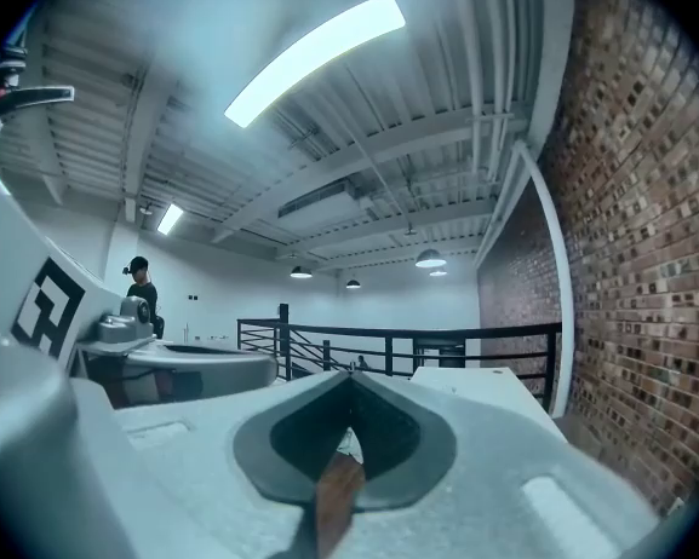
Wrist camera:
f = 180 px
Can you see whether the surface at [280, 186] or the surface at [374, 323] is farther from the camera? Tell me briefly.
Looks like the surface at [374, 323].
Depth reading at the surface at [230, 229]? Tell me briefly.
Its depth is about 3.16 m.
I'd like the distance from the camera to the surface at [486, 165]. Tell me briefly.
1.69 m or so.
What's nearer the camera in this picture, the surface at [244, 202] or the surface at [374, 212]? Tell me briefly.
The nearer one is the surface at [244, 202].
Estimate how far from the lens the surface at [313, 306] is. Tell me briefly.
Somewhere near 6.47 m.
